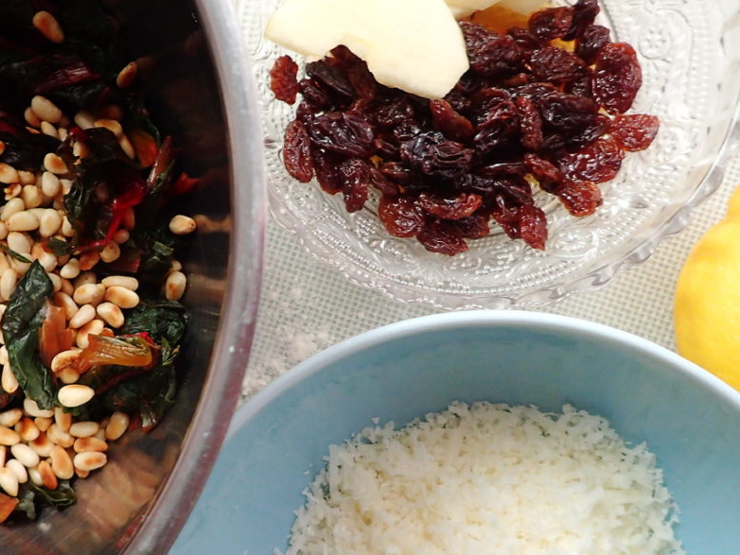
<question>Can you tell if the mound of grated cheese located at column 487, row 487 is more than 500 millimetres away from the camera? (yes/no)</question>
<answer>no</answer>
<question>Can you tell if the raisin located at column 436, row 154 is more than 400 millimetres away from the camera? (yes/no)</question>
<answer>no</answer>
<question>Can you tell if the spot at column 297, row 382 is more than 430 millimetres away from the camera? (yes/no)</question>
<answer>no</answer>
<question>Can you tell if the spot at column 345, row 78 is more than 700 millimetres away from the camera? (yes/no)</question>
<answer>no</answer>
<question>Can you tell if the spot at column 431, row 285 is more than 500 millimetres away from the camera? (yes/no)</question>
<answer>no</answer>
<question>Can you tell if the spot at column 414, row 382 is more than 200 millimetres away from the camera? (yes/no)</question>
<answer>yes</answer>
